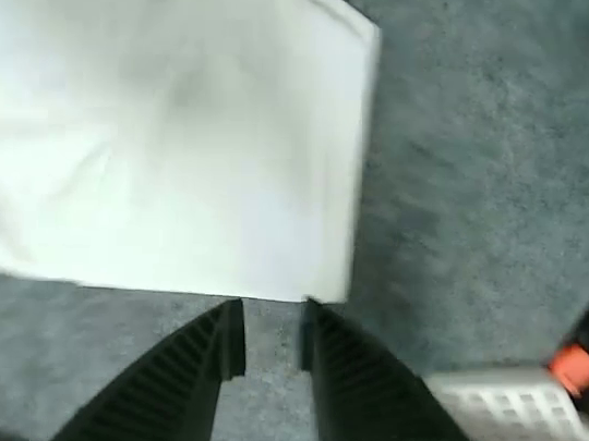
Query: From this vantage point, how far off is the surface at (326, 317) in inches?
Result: 4.8 inches.
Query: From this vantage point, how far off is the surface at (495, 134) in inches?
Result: 7.6 inches.
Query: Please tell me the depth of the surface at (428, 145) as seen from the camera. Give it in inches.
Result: 7.6 inches.
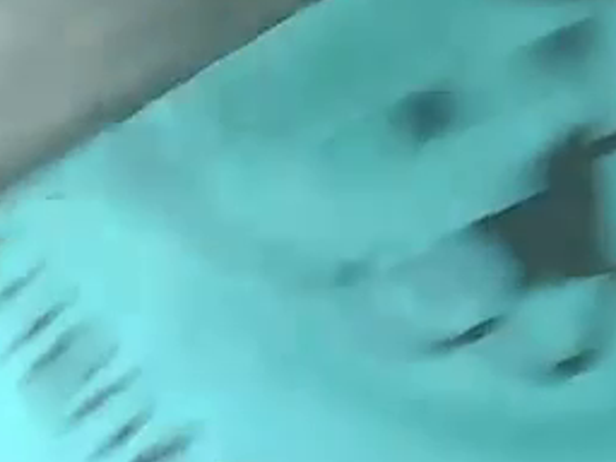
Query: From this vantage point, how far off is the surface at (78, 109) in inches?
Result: 7.6 inches.
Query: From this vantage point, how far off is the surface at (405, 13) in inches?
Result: 7.6 inches.
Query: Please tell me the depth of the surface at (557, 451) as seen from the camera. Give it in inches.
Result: 8.0 inches.
